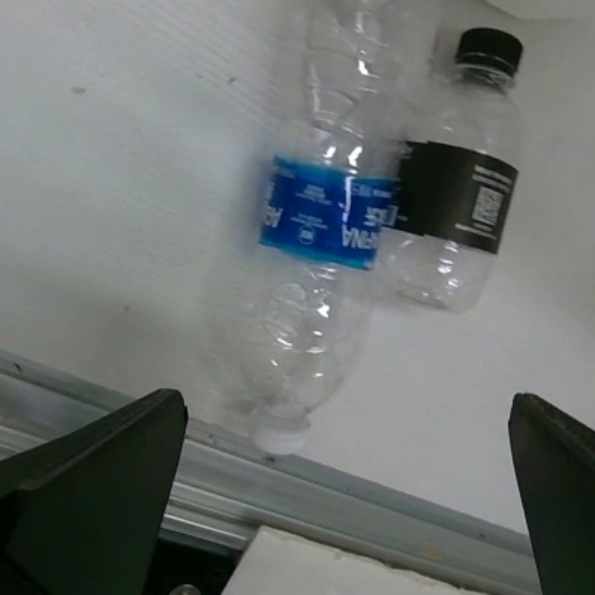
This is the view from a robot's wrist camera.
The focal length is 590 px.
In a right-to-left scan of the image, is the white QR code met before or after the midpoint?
before

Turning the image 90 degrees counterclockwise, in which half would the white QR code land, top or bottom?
top

